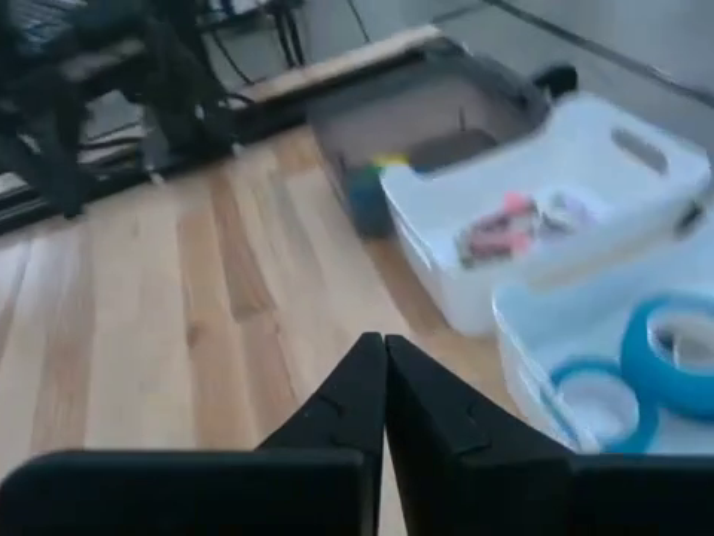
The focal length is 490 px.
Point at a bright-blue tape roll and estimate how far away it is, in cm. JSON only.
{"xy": [699, 395], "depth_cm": 25.0}
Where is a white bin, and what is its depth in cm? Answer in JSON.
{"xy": [597, 154], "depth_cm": 40.2}
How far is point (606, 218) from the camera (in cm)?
29.6
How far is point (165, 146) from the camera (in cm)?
61.1
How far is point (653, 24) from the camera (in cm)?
238.4
